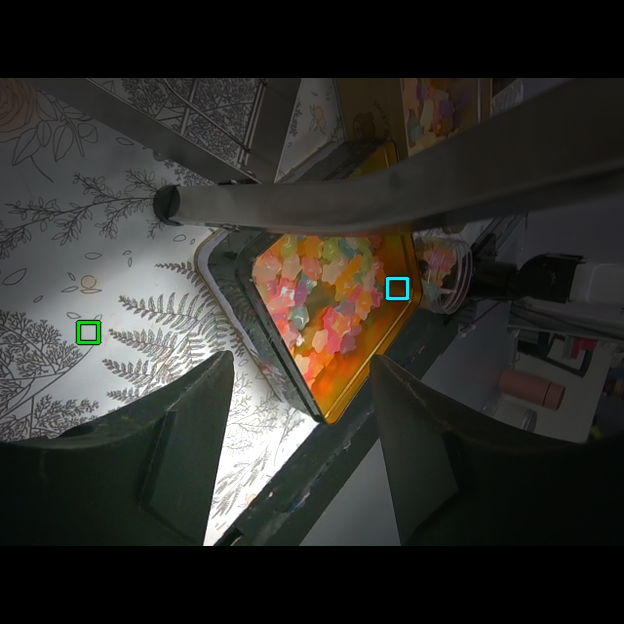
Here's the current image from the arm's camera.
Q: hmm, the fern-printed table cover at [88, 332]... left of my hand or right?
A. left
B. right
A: A
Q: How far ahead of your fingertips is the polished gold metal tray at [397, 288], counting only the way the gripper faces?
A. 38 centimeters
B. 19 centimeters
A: B
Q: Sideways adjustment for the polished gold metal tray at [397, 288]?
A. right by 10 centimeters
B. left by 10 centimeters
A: A
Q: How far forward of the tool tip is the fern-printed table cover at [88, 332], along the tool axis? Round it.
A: 4 centimeters
